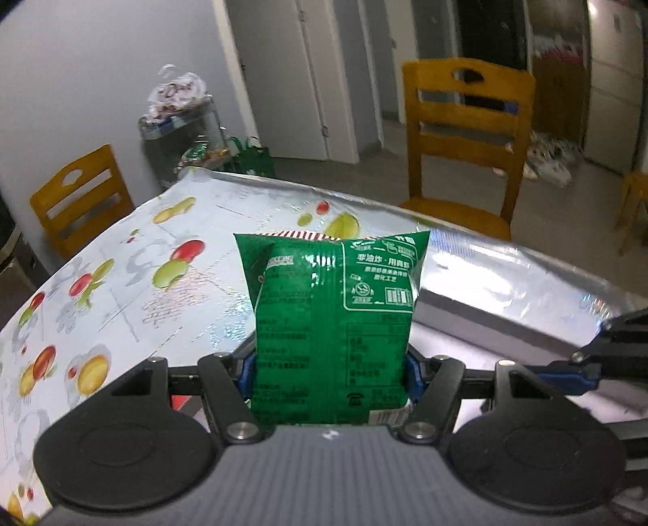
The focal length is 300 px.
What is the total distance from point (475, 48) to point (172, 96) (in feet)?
11.24

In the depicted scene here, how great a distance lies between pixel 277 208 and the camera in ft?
1.29

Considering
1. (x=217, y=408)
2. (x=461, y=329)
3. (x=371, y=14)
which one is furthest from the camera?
(x=371, y=14)

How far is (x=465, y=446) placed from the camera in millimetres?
50

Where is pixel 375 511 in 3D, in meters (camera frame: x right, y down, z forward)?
(0.008, 0.039, 0.037)

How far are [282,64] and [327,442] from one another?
103.47 inches

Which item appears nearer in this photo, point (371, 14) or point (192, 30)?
point (192, 30)

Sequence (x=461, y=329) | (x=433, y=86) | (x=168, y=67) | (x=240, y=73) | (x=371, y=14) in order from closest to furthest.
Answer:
(x=461, y=329) → (x=433, y=86) → (x=168, y=67) → (x=240, y=73) → (x=371, y=14)

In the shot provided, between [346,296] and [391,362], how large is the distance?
31 mm

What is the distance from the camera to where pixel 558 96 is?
194.2 centimetres

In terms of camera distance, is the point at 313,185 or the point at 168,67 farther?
the point at 313,185

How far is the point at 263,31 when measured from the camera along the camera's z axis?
1.84 m

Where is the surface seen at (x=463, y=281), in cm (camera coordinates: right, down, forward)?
(11.8, 1.0, 24.5)

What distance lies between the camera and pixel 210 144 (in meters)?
1.27

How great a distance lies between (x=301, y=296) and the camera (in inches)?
4.44

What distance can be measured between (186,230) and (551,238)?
1720 mm

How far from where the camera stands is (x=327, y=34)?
1.67 meters

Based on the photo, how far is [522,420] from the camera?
55mm

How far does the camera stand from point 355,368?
4.31 inches

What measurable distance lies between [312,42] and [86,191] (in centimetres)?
184.8

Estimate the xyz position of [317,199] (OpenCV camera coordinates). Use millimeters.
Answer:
(-14, -87, 362)

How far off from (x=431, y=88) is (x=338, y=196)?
715 millimetres

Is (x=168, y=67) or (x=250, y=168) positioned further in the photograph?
(x=250, y=168)
